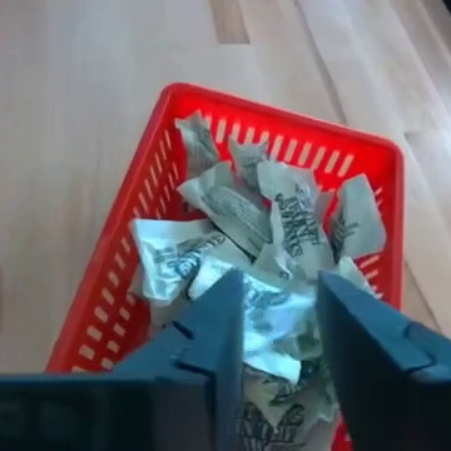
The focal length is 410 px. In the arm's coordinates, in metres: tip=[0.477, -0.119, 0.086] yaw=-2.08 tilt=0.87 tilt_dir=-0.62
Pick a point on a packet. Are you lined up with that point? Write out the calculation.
Packet: pixel (212, 192)
Going straight down, the gripper lands at: (267, 330)
Gap right in the picture ≈ -0.022 m
Gap up in the picture ≈ 0.064 m
Picture right, in the arm's axes = (cos(yaw), sin(yaw)) = (cos(-2.08), sin(-2.08)) = (-0.487, -0.873)
Picture up, in the arm's axes = (-sin(yaw), cos(yaw)) = (0.873, -0.487)
Move = gap right * picture right + gap up * picture up = -0.022 * (-0.487, -0.873) + 0.064 * (0.873, -0.487) = (0.067, -0.012) m
New position = tip + move = (0.477, -0.119) + (0.067, -0.012) = (0.544, -0.131) m
Length of the move = sqrt(0.067^2 + (-0.012)^2) = 0.068 m
Lined up (within 0.02 m)? 0.068 >= 0.02, so no
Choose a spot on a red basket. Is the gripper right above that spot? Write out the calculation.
Red basket: pixel (104, 331)
Going straight down, the gripper lands at: (267, 330)
Gap right in the picture ≈ -0.059 m
Gap up in the picture ≈ 0.000 m
Picture right, in the arm's axes = (cos(yaw), sin(yaw)) = (cos(-2.08), sin(-2.08)) = (-0.487, -0.873)
Picture up, in the arm's axes = (-sin(yaw), cos(yaw)) = (0.873, -0.487)
Move = gap right * picture right + gap up * picture up = -0.059 * (-0.487, -0.873) + 0.000 * (0.873, -0.487) = (0.029, 0.052) m
New position = tip + move = (0.477, -0.119) + (0.029, 0.052) = (0.506, -0.067) m
Length of the move = sqrt(0.029^2 + 0.052^2) = 0.060 m
Lined up (within 0.02 m)? 0.060 >= 0.02, so no
